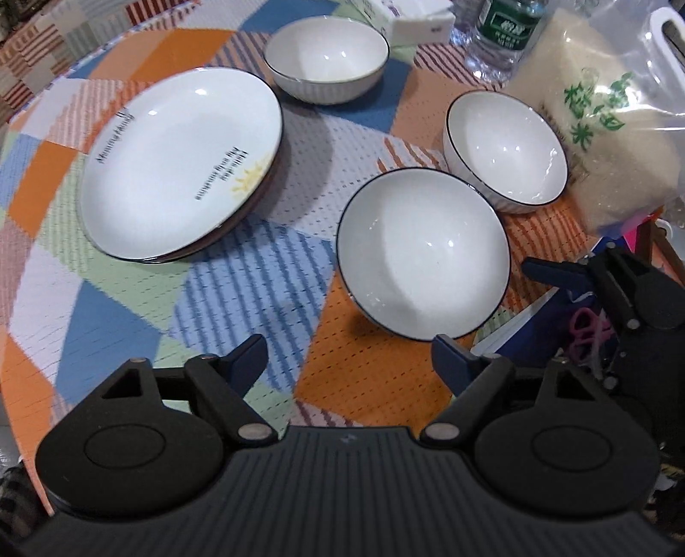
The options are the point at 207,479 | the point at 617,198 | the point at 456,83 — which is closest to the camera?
the point at 207,479

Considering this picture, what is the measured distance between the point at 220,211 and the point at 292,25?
21.4 cm

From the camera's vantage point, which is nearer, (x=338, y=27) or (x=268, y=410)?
(x=268, y=410)

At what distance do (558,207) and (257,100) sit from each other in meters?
0.313

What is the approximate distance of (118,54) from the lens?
1.083ft

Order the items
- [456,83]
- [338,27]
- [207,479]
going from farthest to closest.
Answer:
[456,83]
[338,27]
[207,479]

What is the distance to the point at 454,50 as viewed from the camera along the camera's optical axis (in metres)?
0.339

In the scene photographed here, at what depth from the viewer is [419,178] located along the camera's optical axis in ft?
0.717

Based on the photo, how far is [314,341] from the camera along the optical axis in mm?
233

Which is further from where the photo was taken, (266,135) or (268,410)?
(266,135)

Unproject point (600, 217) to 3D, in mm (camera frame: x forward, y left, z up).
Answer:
(241, -253, 46)

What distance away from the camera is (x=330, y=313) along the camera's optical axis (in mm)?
241

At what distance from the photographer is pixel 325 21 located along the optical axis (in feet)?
0.876

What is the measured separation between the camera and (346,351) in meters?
0.233

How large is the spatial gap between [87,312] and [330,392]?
24.1cm

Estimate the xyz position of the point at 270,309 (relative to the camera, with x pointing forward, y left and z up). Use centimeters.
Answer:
(23.9, 5.8, -3.5)

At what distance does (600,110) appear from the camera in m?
0.178

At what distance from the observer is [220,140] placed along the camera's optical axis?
0.834 feet

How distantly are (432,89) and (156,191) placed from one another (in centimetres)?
30.4

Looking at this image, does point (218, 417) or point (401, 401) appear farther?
point (401, 401)

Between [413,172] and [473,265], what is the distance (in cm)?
8.2

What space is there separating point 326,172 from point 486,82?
0.798 feet

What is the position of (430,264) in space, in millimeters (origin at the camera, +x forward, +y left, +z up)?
(246, -67, 0)
